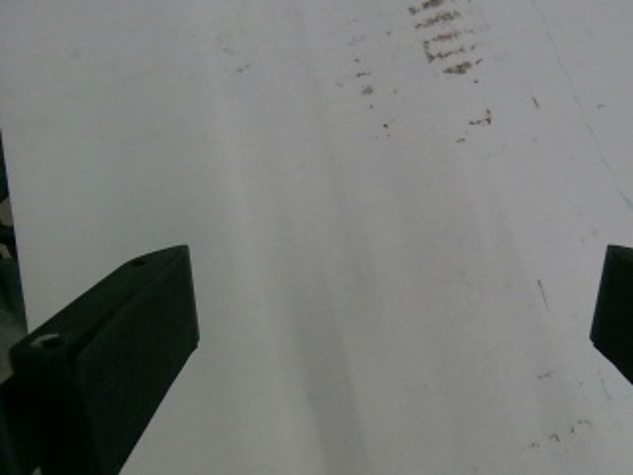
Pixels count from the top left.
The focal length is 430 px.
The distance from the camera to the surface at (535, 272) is 21 cm.
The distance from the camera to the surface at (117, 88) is 23 cm.
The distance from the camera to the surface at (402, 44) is 24 cm.
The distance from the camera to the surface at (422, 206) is 22 cm.
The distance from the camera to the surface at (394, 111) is 23 cm.
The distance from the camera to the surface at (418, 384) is 20 cm.
